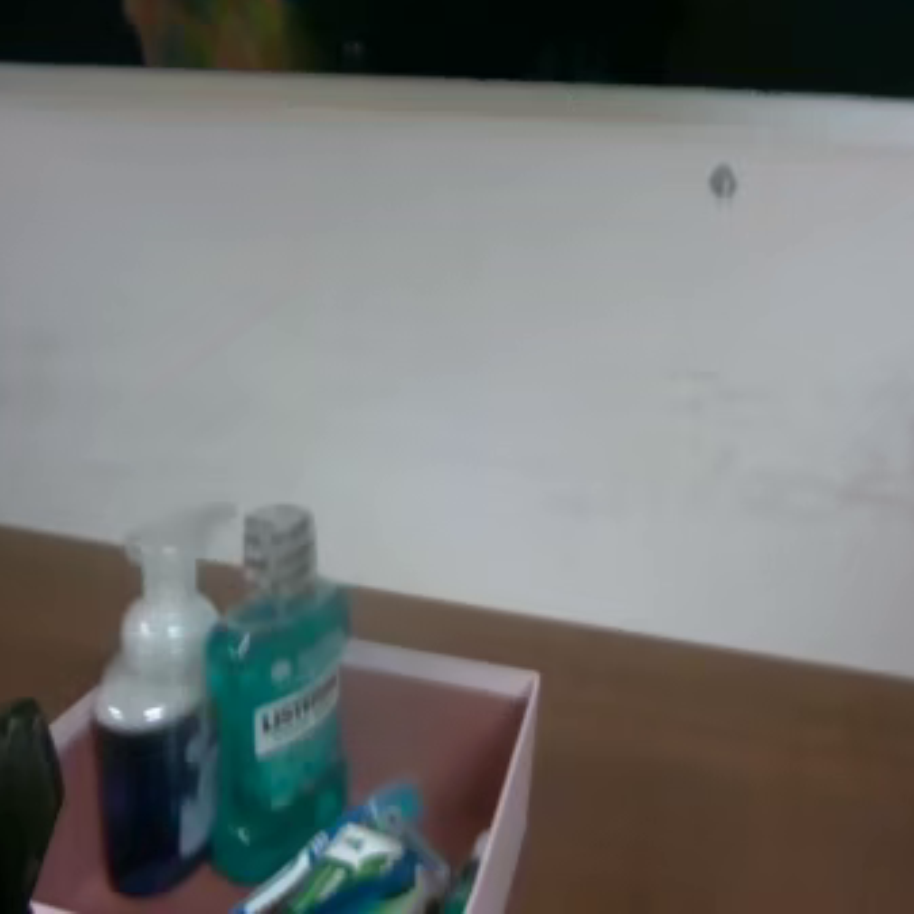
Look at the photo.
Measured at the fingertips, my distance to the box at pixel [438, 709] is 372mm.
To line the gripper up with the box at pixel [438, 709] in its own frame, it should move 24mm to the left and 248mm down.
